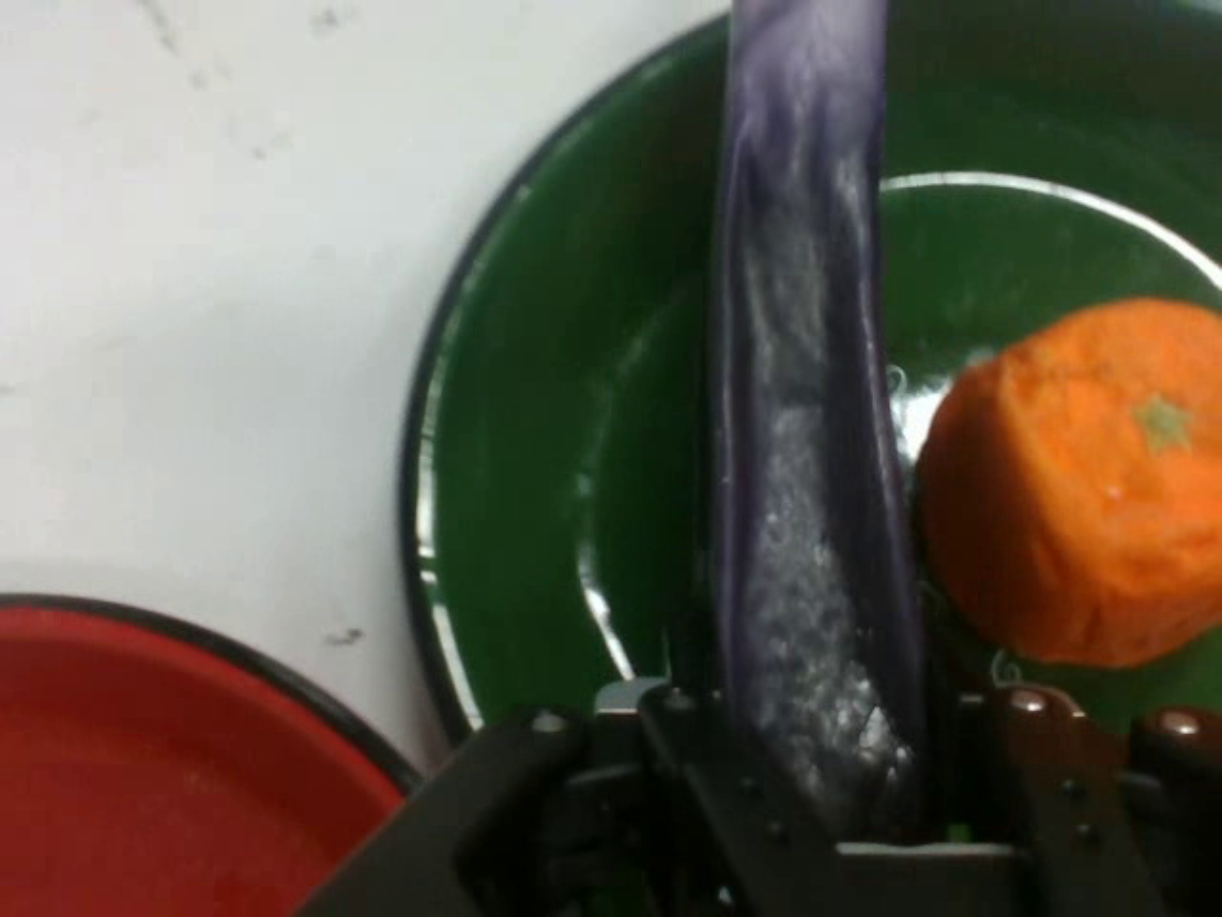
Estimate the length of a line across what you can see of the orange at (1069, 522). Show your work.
True size ≈ 6.5 cm
Edges: (1069, 314), (1069, 663)
Size in pixels = 663 - 314 = 349 px
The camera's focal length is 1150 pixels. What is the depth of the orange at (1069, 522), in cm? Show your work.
Depth = focal length × true size / size in pixels = 1150 × 6.5 / 349 = 21.4 cm
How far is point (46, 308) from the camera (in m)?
0.298
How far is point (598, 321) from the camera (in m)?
0.268
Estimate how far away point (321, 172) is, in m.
0.302
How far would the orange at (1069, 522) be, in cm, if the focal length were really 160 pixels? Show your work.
Depth = focal length × true size / size in pixels = 160 × 6.5 / 349 = 3.0 cm
